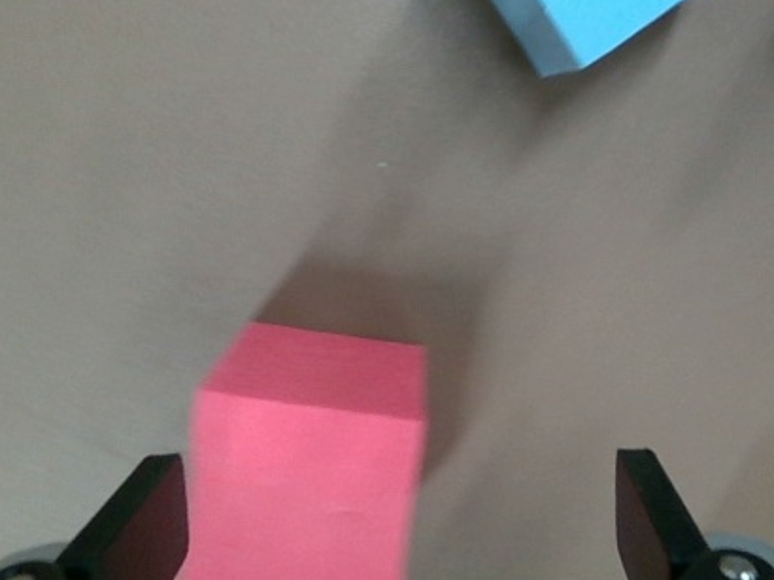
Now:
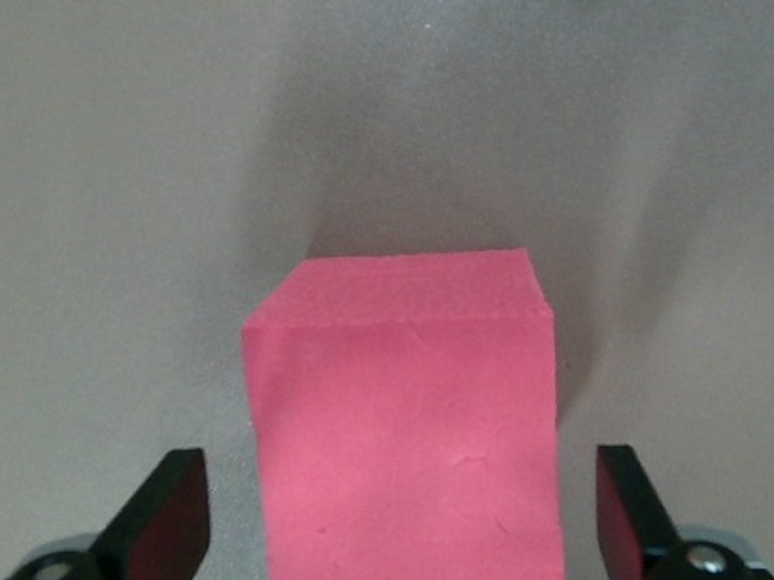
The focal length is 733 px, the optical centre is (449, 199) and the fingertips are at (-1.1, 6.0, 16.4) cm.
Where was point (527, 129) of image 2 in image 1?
[442, 255]
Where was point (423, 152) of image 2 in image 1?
[359, 257]
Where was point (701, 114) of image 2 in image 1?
[574, 268]
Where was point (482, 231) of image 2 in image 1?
[393, 325]
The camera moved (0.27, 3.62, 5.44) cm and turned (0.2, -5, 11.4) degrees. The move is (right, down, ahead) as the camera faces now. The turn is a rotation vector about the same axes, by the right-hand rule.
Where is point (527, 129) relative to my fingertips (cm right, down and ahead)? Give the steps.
In image 1: (442, 255)
Lens distortion: small
With the camera's turn undone = (442, 255) rotated by (-0.2, 5, -11.4) degrees = (517, 252)
Parallax in y = 252 - 129 = 123 px
Pixels from centre = 252 - 199 = 53 px
Depth = (focal length · move down - pixels from centre · move ahead) / parallax = (733 · 3.62 - 53 · 5.44) / 123 = (2653.46 - 288.32) / 123 = 2365.14 / 123 = 19.2 cm
Right of the camera = (x - centre x) · depth / focal length = (527 - 449) · 19.2 / 733 = 2.0 cm
Down from the camera = (y - centre y) · depth / focal length = (129 - 199) · 19.2 / 733 = -1.8 cm
Offset = (right, down, depth) - fingertips = (2.0, -1.8, 19.2) - (-1.1, 6.0, 16.4) = (3.1, -7.8, 2.8) cm
Is that point where the fingertips would close? no
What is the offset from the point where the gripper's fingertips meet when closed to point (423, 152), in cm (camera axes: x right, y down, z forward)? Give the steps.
In image 1: (359, 257)
Lens distortion: small
With the camera's turn undone = (359, 257) rotated by (-0.2, 5, -11.4) degrees = (436, 269)
Parallax in y = 269 - 152 = 117 px
Pixels from centre = 269 - 199 = 70 px
Depth = (focal length · move down - pixels from centre · move ahead) / parallax = (733 · 3.62 - 70 · 5.44) / 117 = (2653.46 - 380.8) / 117 = 2272.66 / 117 = 19.4 cm
Right of the camera = (x - centre x) · depth / focal length = (423 - 449) · 19.4 / 733 = -0.7 cm
Down from the camera = (y - centre y) · depth / focal length = (152 - 199) · 19.4 / 733 = -1.2 cm
Offset = (right, down, depth) - fingertips = (-0.7, -1.2, 19.4) - (-1.1, 6.0, 16.4) = (0.4, -7.2, 3.0) cm
Is that point where the fingertips would close? no
